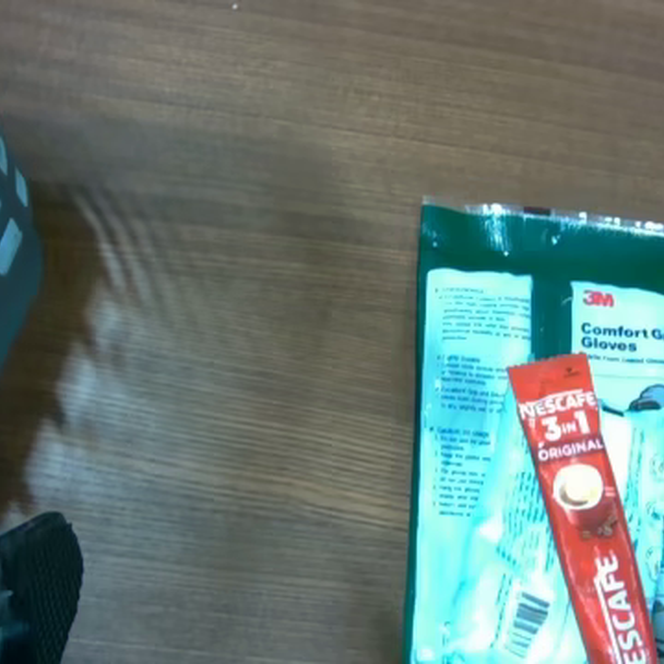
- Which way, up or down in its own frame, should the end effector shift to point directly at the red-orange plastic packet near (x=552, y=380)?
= down
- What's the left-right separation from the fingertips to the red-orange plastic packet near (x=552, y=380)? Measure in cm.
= right: 6.4
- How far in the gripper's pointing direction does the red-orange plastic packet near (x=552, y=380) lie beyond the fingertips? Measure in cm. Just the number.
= 13.5
